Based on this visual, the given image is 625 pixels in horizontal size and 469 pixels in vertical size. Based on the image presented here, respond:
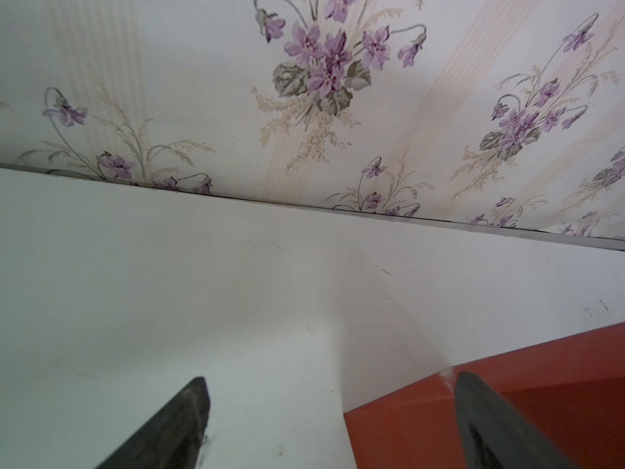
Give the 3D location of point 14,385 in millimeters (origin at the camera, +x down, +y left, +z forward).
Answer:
(70, 147, 154)

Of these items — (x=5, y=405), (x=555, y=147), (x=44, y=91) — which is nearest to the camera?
(x=5, y=405)

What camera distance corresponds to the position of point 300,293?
0.228m

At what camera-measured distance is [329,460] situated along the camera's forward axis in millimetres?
178

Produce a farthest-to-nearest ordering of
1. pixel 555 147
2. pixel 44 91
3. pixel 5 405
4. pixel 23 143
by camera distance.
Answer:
pixel 555 147
pixel 23 143
pixel 44 91
pixel 5 405

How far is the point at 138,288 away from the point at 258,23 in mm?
171

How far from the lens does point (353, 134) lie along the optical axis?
0.240m

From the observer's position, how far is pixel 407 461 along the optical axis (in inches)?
5.52

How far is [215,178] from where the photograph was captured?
0.829ft

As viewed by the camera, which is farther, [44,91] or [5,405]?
[44,91]

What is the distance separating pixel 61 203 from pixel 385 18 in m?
0.241

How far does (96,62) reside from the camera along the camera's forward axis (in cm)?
17.3

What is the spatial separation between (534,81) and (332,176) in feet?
0.634

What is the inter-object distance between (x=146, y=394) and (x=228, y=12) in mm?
206

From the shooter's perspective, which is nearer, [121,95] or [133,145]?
[121,95]

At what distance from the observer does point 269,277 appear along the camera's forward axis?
226 millimetres

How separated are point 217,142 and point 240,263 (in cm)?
9.0

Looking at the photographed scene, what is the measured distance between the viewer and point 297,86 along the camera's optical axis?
0.200 m

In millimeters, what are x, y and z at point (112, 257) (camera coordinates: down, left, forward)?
(14, 130, 197)

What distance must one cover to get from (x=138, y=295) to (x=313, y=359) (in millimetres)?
122

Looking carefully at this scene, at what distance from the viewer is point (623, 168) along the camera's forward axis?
35.4cm

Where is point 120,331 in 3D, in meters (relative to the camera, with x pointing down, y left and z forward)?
(0.054, 0.113, 0.178)
